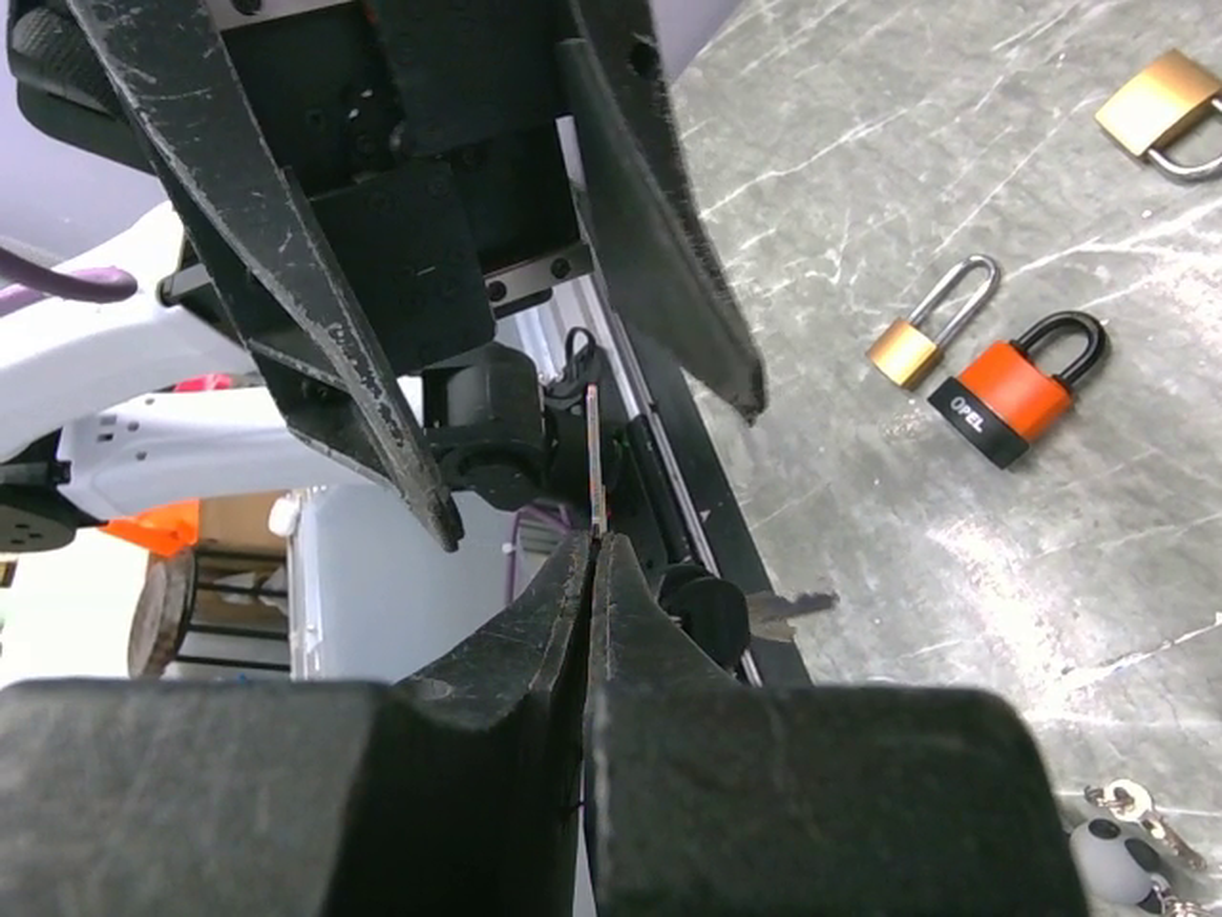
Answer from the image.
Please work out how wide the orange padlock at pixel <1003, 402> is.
Maybe 4.2 cm.
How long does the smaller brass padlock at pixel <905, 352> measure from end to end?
It's about 7.5 cm long.
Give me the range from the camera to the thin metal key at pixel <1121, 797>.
Roughly 28.2 cm from the viewpoint.
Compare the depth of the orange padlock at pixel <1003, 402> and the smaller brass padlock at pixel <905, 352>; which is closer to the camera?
the orange padlock
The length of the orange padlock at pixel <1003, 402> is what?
Best guess, 7.3 cm.
